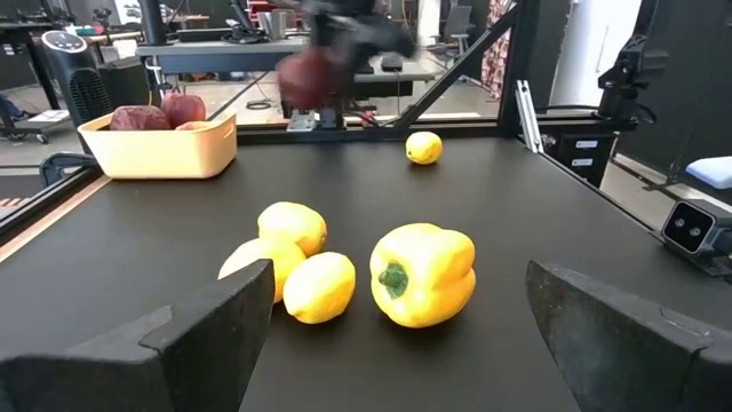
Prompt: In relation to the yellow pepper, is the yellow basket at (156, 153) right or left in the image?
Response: left

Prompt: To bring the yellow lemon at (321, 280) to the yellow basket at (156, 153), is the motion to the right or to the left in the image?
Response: left

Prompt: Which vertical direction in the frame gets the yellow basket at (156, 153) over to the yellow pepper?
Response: down

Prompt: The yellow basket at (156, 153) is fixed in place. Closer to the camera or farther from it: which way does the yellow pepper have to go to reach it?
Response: farther

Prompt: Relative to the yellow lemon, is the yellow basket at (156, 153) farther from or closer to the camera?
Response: farther

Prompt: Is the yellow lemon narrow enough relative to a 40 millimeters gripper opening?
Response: no

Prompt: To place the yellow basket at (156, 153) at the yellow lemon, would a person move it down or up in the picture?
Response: down

